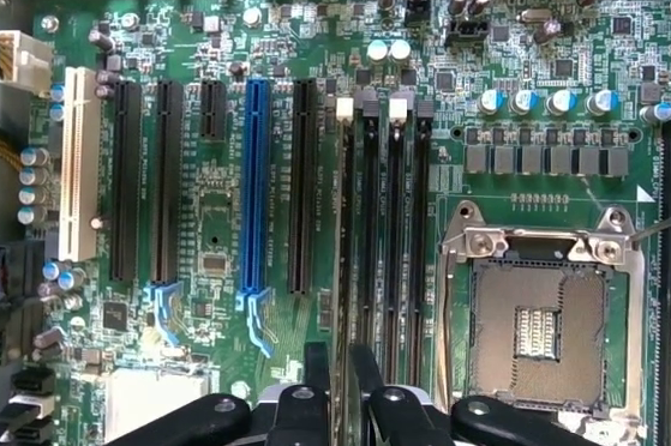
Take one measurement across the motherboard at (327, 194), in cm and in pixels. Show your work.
Physical span ~ 26.8 cm
Edges: (33, 194), (661, 194)
Apparent span = 661 - 33 = 628 px
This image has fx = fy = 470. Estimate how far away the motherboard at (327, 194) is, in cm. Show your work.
Depth = focal length * physical span / apparent span = 470 * 26.8 / 628 = 20.1 cm
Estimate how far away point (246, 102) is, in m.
0.201
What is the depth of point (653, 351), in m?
0.181
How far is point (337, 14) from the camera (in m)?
0.204
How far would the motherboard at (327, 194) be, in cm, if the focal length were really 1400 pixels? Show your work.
Depth = focal length * physical span / apparent span = 1400 * 26.8 / 628 = 59.7 cm
